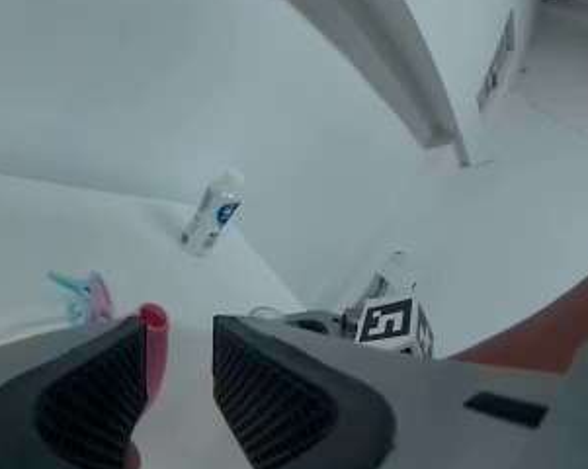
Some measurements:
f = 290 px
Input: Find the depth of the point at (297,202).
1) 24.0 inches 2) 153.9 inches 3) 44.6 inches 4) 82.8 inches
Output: 3
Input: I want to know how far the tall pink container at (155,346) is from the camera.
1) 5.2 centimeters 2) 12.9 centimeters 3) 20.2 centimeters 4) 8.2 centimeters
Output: 3
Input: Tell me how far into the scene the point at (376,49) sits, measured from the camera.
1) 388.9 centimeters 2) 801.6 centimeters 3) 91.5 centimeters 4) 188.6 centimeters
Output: 3
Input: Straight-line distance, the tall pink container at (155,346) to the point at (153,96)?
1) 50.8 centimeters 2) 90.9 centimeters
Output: 1
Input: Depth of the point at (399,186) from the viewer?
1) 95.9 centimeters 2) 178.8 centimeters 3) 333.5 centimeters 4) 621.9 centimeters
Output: 2
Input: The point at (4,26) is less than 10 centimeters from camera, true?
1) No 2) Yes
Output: 1
